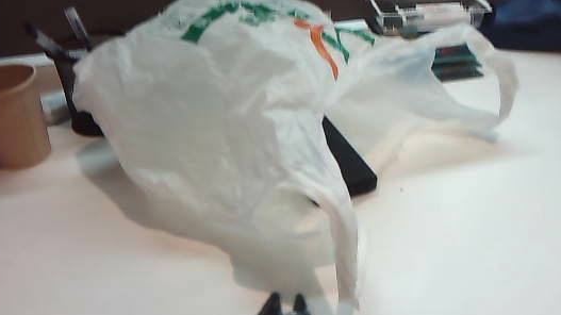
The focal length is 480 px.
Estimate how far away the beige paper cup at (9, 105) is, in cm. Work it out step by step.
Physical span: about 11.2 cm
Edge pixels: (2, 65), (22, 167)
Span in pixels = sqrt((22 - 2)^2 + (167 - 65)^2) = 104 px
Distance = focal length * physical span / span in pixels = 480 * 11.2 / 104 = 51.7 cm
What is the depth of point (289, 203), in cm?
45.7
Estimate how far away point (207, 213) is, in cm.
40.7
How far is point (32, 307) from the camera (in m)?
0.369
